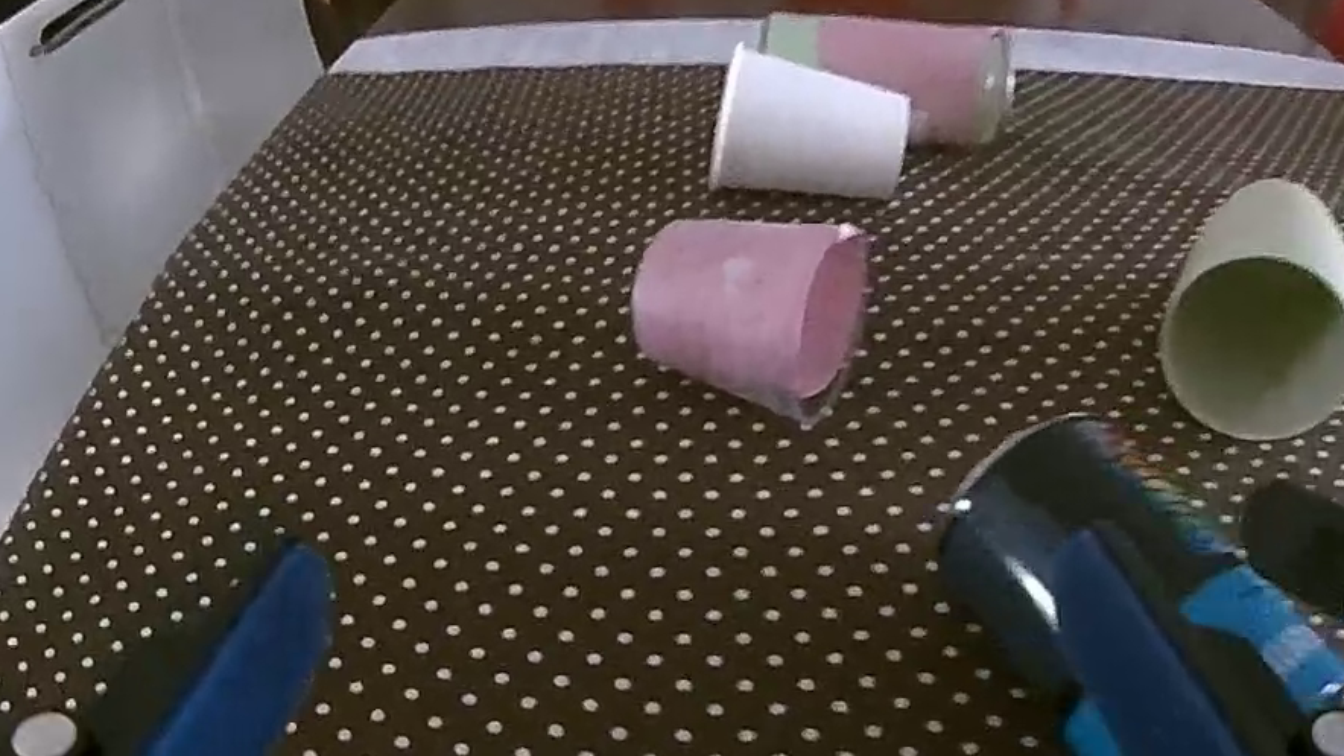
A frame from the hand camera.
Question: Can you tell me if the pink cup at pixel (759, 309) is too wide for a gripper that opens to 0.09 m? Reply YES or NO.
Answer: NO

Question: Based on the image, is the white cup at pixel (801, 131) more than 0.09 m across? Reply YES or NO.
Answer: NO

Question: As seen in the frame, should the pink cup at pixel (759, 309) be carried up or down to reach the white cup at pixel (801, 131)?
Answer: up

